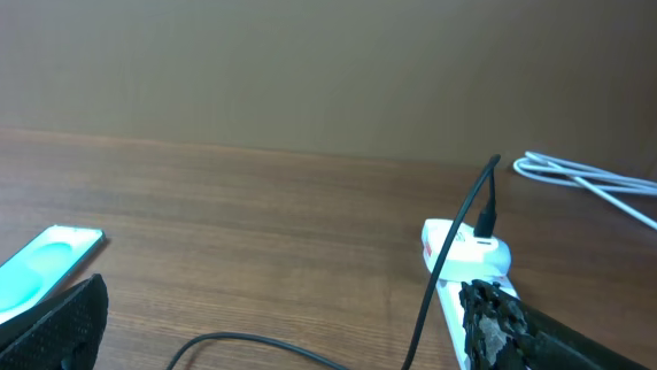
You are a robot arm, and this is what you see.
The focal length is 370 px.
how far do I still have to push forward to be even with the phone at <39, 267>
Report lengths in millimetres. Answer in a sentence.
Moving straight along its axis, the tool tip reaches the level of the phone at <39, 267> after 204 mm.
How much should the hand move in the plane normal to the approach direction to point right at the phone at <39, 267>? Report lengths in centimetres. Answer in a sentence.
To center the phone at <39, 267> on the tool axis, the gripper moves 23.7 cm to the left and 16.5 cm down.
